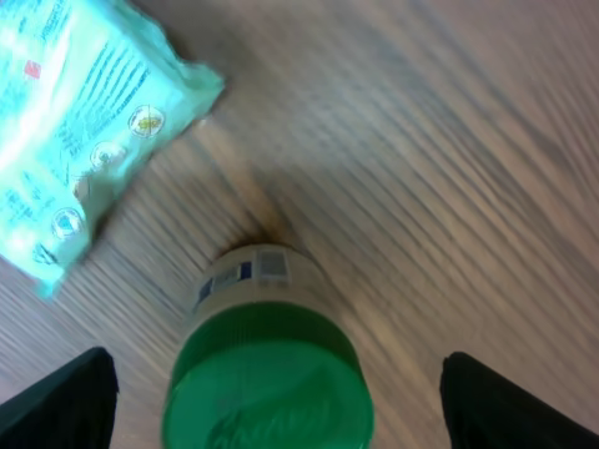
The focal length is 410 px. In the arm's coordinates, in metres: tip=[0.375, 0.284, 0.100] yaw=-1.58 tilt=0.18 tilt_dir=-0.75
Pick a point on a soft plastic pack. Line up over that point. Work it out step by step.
Soft plastic pack: at (74, 94)
Spot straight below the gripper: (276, 312)
Error right in the image ≈ -0.067 m
Error up in the image ≈ 0.063 m
Image right, in the arm's axes = (cos(yaw), sin(yaw)) = (cos(-1.58), sin(-1.58)) = (-0.009, -1.000)
Image up, in the arm's axes = (-sin(yaw), cos(yaw)) = (1.000, -0.009)
Move = error right × image right + error up × image up = -0.067 × (-0.009, -1.000) + 0.063 × (1.000, -0.009) = (0.064, 0.066) m
Target = tip + move = (0.375, 0.284) + (0.064, 0.066) = (0.439, 0.350) m
Distance to move = √(0.064² + 0.066²) = 0.092 m
Lined up to begin with (within 0.02 m)? 0.092 ≥ 0.02, so no
